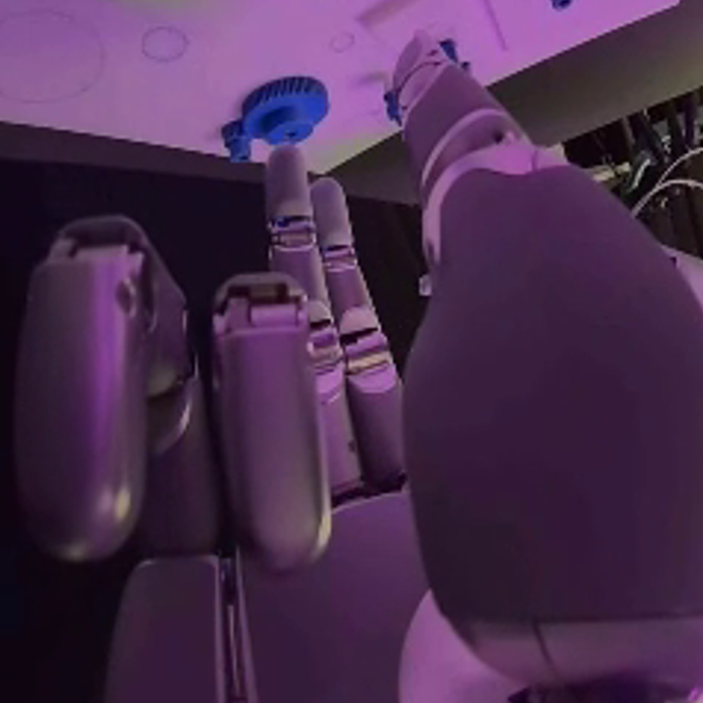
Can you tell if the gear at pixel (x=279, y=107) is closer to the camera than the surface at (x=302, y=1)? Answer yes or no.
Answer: no
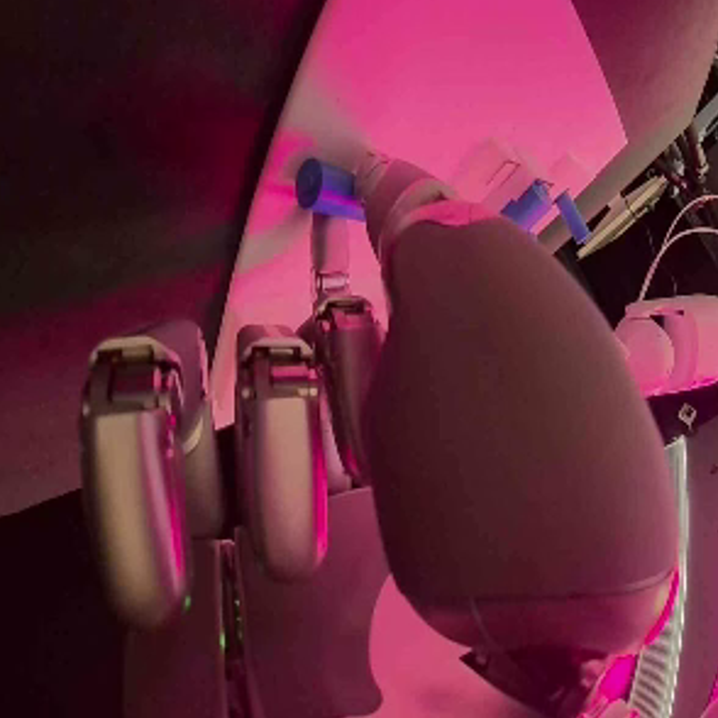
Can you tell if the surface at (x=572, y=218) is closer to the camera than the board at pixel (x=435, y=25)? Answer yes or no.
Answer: no
